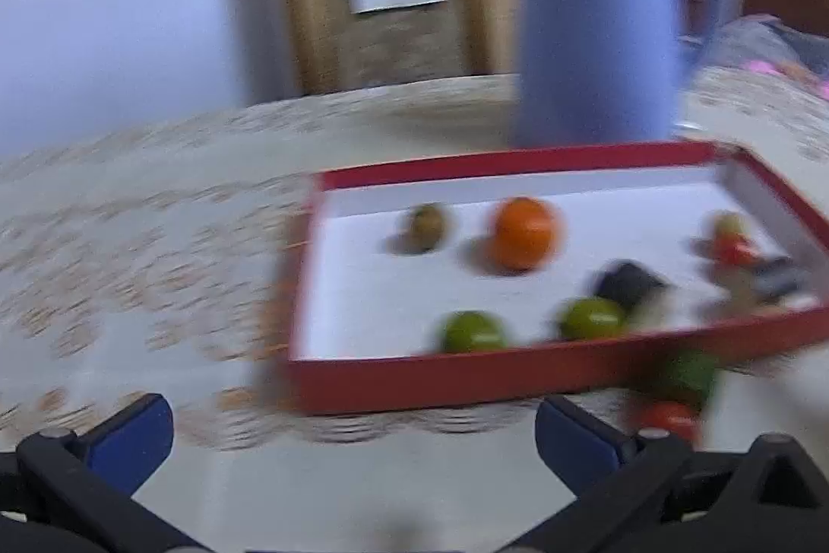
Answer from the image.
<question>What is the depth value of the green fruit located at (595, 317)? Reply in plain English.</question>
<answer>Close to 22.9 cm.</answer>
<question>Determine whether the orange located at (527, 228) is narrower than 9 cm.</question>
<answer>yes</answer>
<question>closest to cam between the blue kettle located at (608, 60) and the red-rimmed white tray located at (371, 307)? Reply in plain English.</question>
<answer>The red-rimmed white tray sits closer.</answer>
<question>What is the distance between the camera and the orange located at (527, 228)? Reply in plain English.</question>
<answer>Depth: 29.9 cm.</answer>
